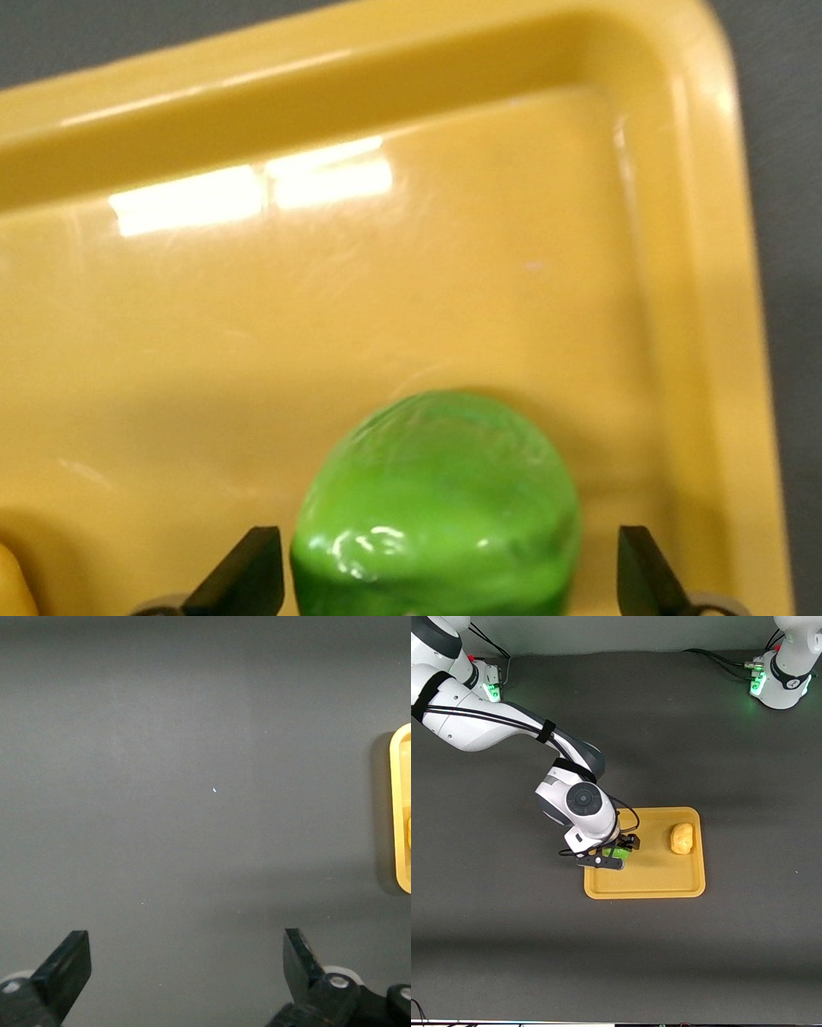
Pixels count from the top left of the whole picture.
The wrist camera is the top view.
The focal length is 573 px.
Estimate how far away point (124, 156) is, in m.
0.172
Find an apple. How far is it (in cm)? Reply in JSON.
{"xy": [435, 541], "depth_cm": 11.9}
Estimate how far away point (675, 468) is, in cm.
17.3
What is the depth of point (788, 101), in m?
0.162
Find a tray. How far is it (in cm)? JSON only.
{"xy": [441, 255], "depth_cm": 17.7}
